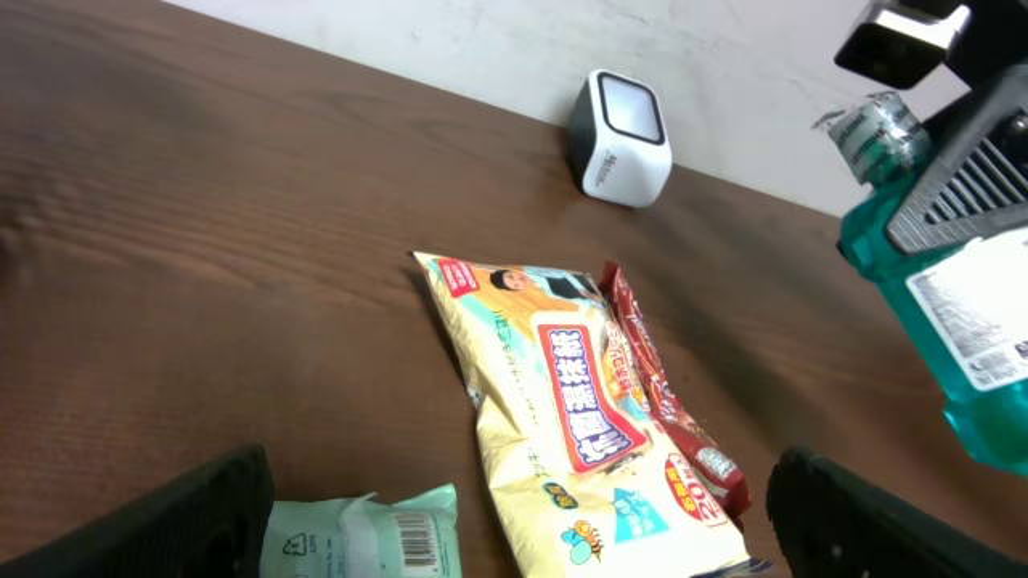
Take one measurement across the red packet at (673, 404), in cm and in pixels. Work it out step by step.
Physical size ≈ 15.9 cm
Endpoints: (601, 283), (739, 515)
Size in pixels = √((739 − 601)² + (515 − 283)²) = 270 px
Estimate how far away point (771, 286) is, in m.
0.527
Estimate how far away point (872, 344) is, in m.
0.525
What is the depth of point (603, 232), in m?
0.473
